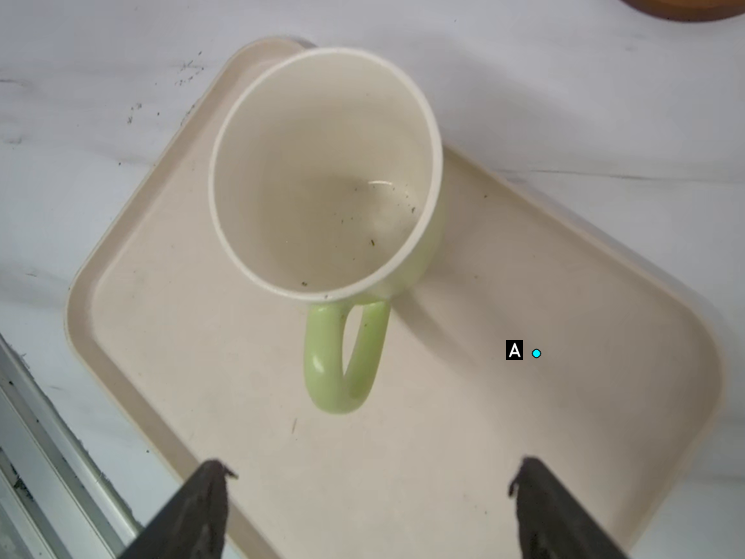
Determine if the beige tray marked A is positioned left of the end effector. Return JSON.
{"value": false}
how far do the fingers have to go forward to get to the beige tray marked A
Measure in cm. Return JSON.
{"value_cm": 10.7}
